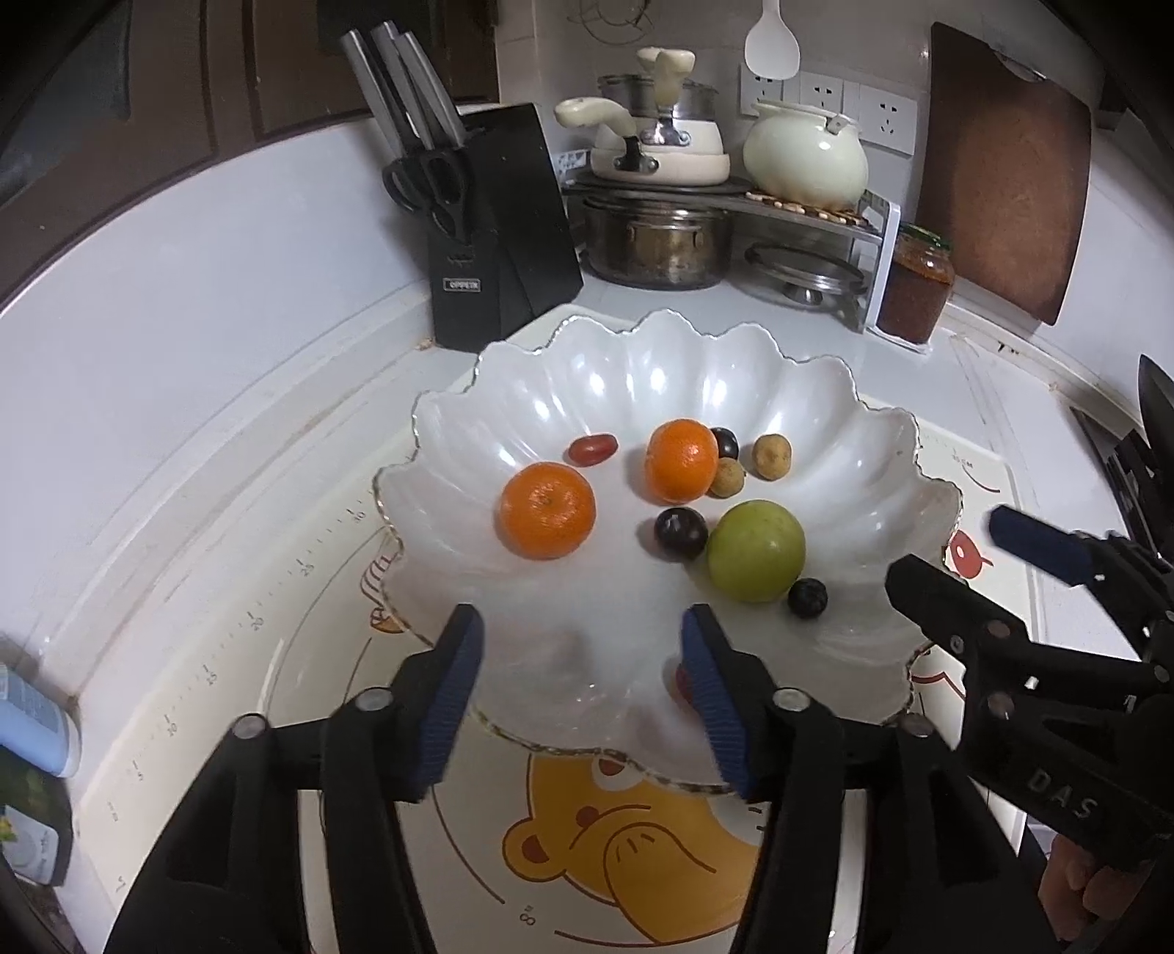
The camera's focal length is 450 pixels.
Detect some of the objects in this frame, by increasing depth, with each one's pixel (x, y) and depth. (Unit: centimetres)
- green round fruit: [756, 552], 18.6 cm
- dark purple grape: [806, 598], 19.4 cm
- white scalloped bowl: [582, 647], 19.8 cm
- dark purple grape: [682, 532], 21.9 cm
- small brown longan: [728, 480], 24.4 cm
- small brown longan: [772, 453], 25.2 cm
- dark purple grape: [728, 445], 26.1 cm
- black handled scissors: [434, 183], 27.4 cm
- cream ceramic pot: [815, 157], 34.1 cm
- black knife block: [519, 262], 36.2 cm
- glass sauce jar: [921, 279], 36.4 cm
- stainless steel pot: [664, 245], 45.7 cm

